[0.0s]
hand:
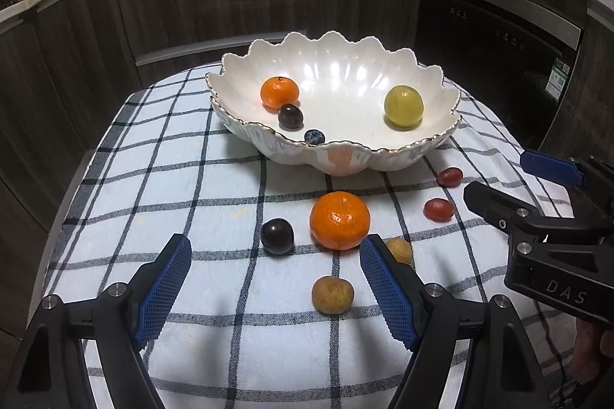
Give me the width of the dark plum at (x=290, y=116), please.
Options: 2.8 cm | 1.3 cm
2.8 cm
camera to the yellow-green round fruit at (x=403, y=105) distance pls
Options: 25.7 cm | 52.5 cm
25.7 cm
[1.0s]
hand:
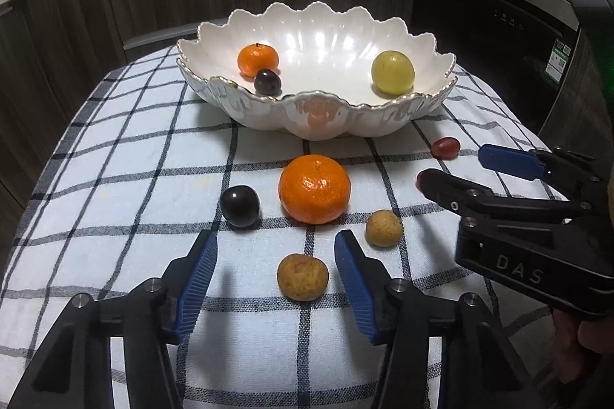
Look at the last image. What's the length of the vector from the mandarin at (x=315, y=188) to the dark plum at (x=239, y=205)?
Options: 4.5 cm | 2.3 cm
4.5 cm
